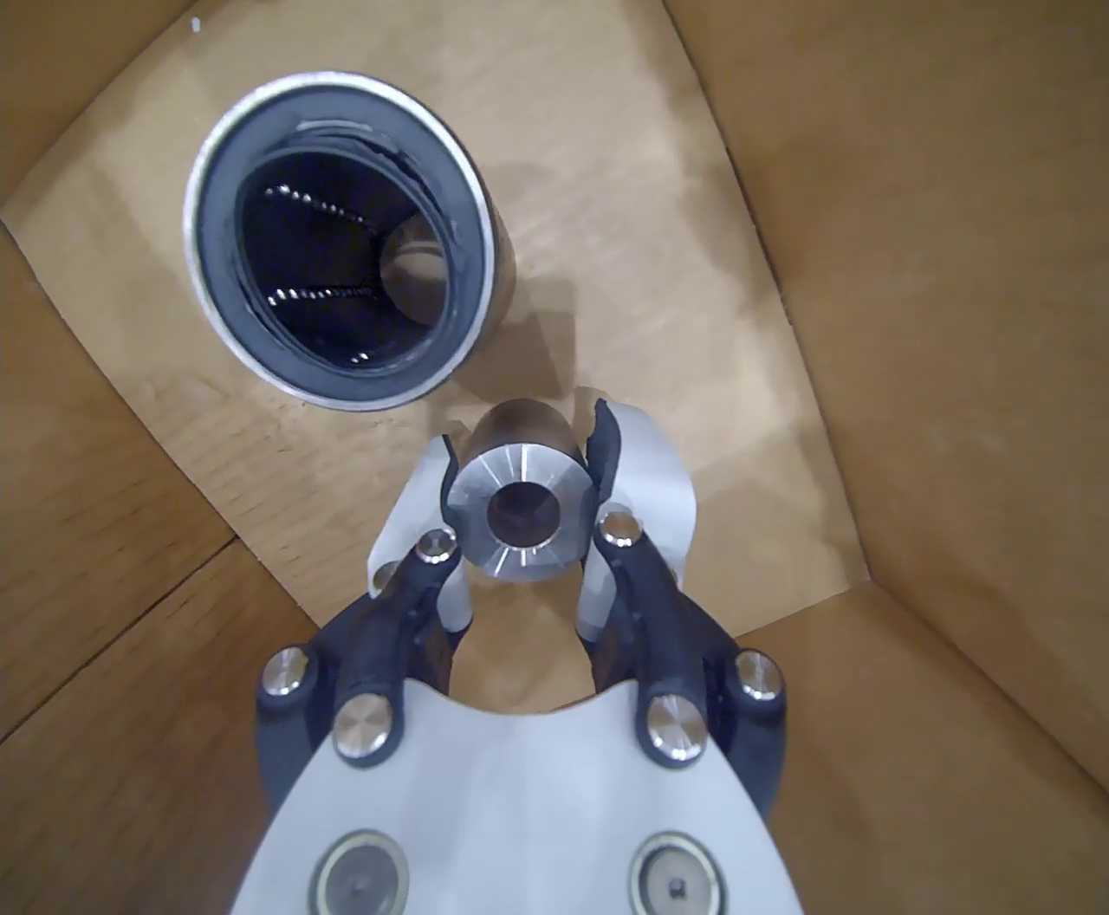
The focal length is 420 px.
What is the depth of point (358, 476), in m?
0.15
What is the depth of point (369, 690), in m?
0.06
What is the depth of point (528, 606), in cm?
16.9
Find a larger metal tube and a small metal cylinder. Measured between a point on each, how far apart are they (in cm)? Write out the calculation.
Larger metal tube: at (338, 239), depth: about 9.3 cm
Small metal cylinder: at (521, 520), depth: about 10.2 cm
Offset in the image plane: about 7.8 cm
Depth offset = 10.2 - 9.3 = 0.9 cm
Straight-line distance = sqrt(offset in the image plane^2 + depth offset^2) = sqrt(7.8^2 + 0.9^2) = 7.9 cm
